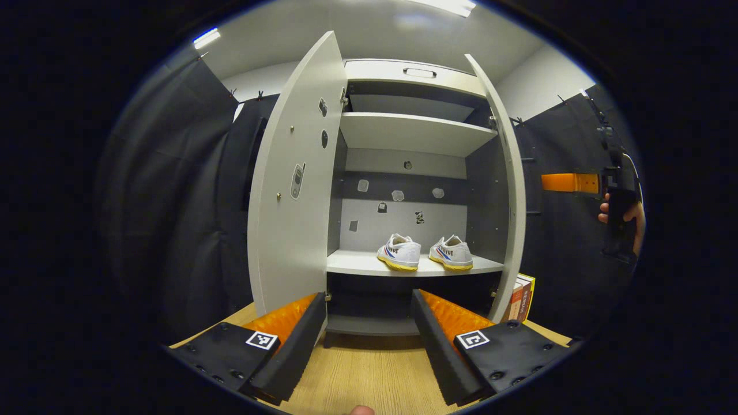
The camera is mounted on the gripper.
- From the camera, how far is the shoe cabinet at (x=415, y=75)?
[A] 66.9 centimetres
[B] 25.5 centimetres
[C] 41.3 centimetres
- C
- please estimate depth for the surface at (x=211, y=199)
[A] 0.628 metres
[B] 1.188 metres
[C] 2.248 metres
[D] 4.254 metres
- A
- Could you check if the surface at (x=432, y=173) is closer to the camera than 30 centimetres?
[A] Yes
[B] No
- B
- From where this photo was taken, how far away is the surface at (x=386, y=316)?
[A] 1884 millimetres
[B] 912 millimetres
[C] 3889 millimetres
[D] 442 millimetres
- D
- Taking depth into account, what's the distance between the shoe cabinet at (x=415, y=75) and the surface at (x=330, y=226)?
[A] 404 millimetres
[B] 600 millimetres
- B
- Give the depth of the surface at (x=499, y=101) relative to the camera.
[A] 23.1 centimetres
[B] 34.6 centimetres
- B
